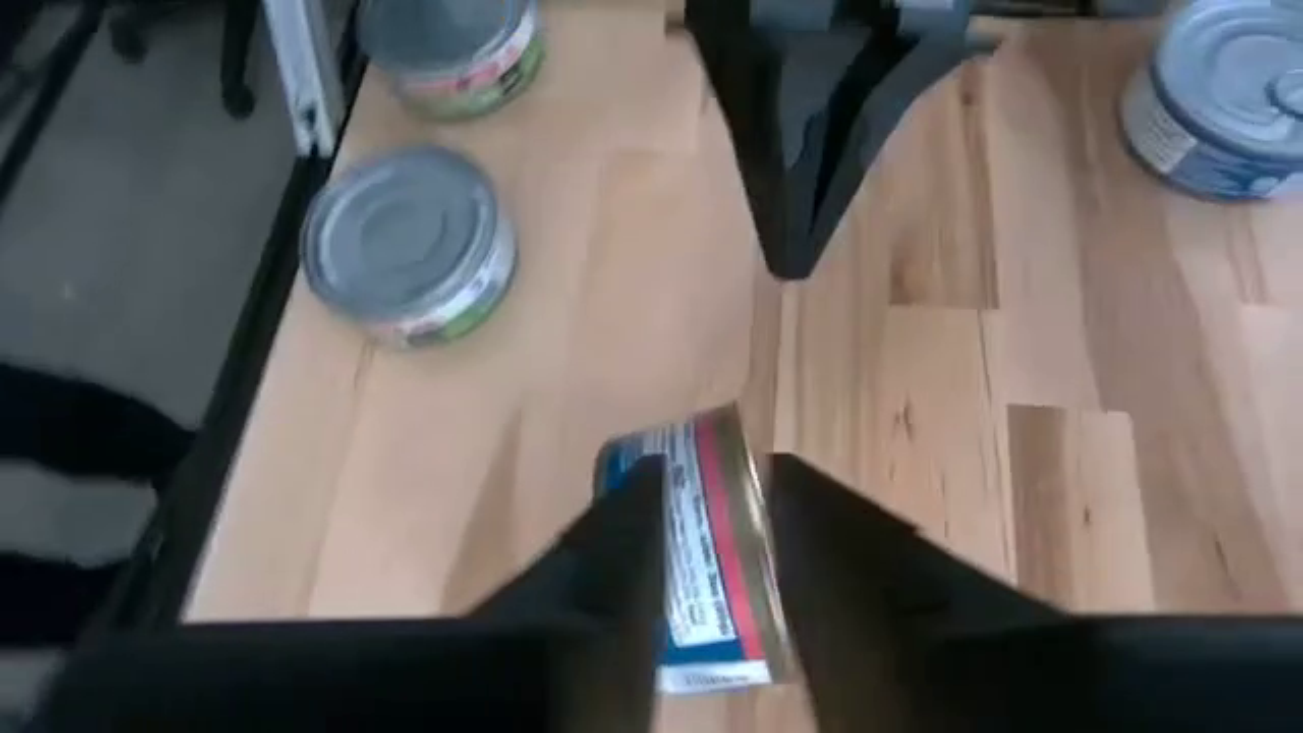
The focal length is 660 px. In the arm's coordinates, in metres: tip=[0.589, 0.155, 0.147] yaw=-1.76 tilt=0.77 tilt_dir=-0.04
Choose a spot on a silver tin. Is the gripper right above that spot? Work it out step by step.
Silver tin: at (455, 49)
Going straight down, the gripper lands at: (746, 572)
Error right in the picture ~ -0.122 m
Error up in the picture ~ 0.228 m
Picture right, in the arm's axes = (cos(yaw), sin(yaw)) = (cos(-1.76), sin(-1.76)) = (-0.188, -0.982)
Picture up, in the arm's axes = (-sin(yaw), cos(yaw)) = (0.982, -0.188)
Move = error right * picture right + error up * picture up = -0.122 * (-0.188, -0.982) + 0.228 * (0.982, -0.188) = (0.247, 0.077) m
Target = tip + move = (0.589, 0.155) + (0.247, 0.077) = (0.836, 0.232) m
Distance to move = sqrt(0.247**2 + 0.077**2) = 0.259 m
Lined up (within 0.02 m)? 0.259 >= 0.02, so no
